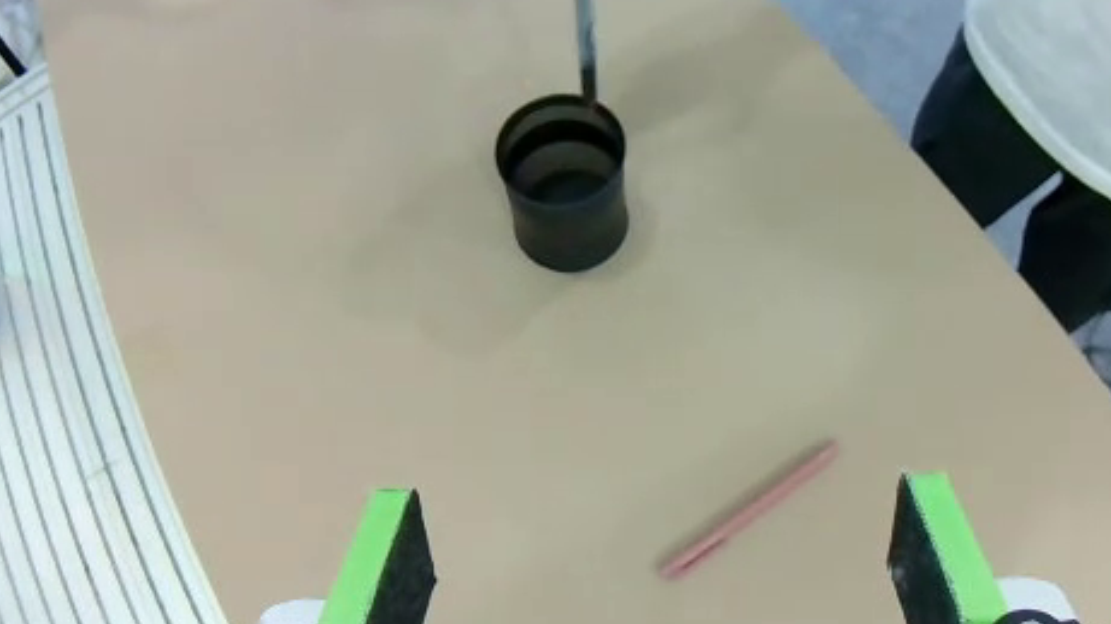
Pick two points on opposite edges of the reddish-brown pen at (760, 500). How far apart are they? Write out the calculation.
Physical size ≈ 13.9 cm
Endpoints: (663, 574), (836, 443)
Size in the image = √((836 − 663)² + (574 − 443)²) = 217 px
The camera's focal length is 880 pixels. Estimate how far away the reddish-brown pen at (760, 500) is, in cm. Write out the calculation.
Distance from the camera = focal length × physical size ÷ size in the image = 880 × 13.9 ÷ 217 = 56.4 cm
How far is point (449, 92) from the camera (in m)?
0.674
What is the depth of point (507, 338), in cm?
58.8
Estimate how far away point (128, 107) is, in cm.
67.4
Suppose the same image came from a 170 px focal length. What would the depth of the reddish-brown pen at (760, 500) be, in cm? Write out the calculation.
Distance from the camera = focal length × physical size ÷ size in the image = 170 × 13.9 ÷ 217 = 10.9 cm
